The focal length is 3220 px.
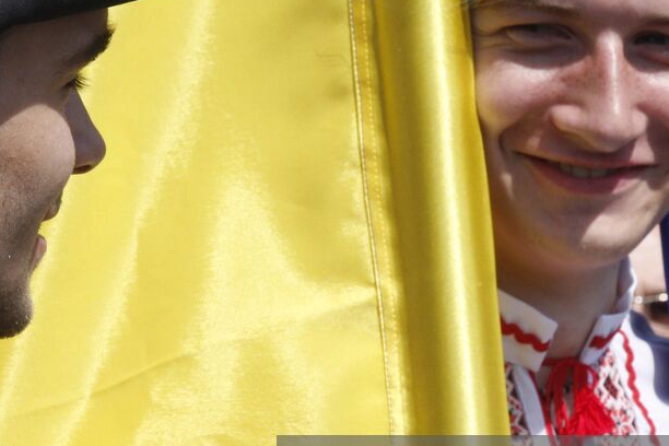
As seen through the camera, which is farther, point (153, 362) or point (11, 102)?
point (153, 362)

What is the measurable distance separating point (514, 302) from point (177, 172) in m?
0.48

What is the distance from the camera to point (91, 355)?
163 inches

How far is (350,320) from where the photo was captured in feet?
13.1

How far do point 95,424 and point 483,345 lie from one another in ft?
1.87

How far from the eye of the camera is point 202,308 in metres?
4.11

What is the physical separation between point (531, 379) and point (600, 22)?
0.54 m

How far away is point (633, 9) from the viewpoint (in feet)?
13.4

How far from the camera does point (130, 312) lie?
4.16 metres

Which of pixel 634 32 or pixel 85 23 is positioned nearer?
pixel 85 23

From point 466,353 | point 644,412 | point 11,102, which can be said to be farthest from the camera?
point 644,412

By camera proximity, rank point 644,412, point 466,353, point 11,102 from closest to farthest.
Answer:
point 11,102 → point 466,353 → point 644,412

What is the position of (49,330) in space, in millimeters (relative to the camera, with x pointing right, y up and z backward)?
(-368, -139, -4166)

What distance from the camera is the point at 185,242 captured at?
4173 mm

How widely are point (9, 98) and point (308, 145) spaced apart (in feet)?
4.12

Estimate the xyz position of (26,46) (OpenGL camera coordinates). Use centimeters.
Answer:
(-28, 16, -294)

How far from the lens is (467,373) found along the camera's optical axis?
148 inches

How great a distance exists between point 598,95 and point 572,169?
0.14 metres

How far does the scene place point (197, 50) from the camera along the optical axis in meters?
4.29

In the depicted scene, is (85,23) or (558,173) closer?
(85,23)

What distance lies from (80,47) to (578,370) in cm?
155

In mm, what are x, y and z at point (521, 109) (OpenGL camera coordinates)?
(237, 143, -4095)

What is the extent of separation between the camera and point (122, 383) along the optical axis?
4100 millimetres
